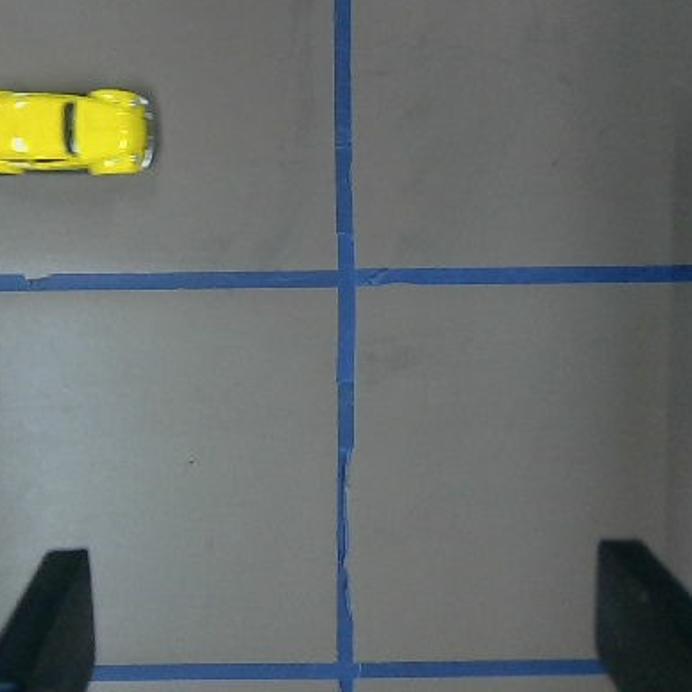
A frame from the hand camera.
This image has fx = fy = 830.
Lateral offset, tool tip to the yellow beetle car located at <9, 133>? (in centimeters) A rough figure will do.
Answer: left by 16 centimeters
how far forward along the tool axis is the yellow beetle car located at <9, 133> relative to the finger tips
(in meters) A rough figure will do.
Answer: 0.32 meters
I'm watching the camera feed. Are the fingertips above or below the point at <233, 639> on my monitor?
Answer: above
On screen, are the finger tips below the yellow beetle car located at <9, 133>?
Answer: yes
